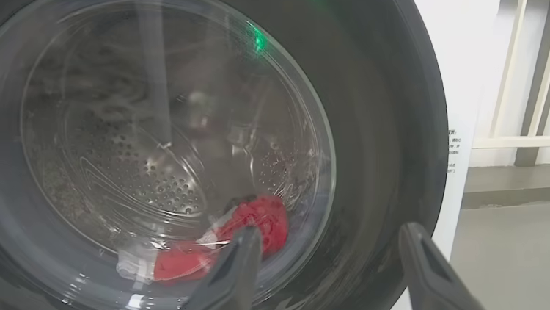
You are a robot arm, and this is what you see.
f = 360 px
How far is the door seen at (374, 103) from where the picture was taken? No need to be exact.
about 28 cm

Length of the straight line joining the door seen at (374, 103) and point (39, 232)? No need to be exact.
about 34 cm

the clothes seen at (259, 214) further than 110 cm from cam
no

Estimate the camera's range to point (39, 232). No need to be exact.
about 37 cm

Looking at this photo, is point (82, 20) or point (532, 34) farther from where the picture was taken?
point (532, 34)

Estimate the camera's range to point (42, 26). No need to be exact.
about 30 cm

